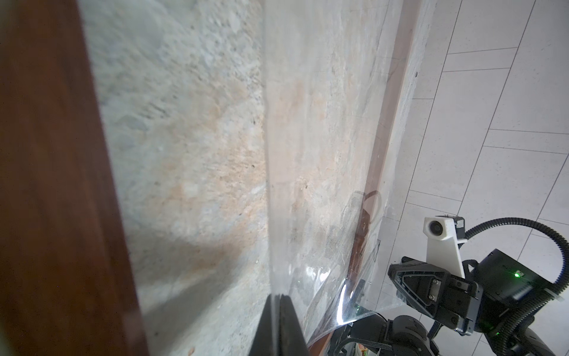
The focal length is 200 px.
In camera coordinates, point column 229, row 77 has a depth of 7.1 centimetres.
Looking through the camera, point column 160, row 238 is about 6.4 centimetres away.
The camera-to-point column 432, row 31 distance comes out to 51.5 centimetres.
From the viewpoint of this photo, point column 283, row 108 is 9.8 centimetres away.
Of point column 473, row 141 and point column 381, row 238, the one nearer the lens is point column 473, row 141.
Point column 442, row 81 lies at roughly 52.2 centimetres from the camera.
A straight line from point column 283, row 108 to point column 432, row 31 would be 67.5 centimetres long.
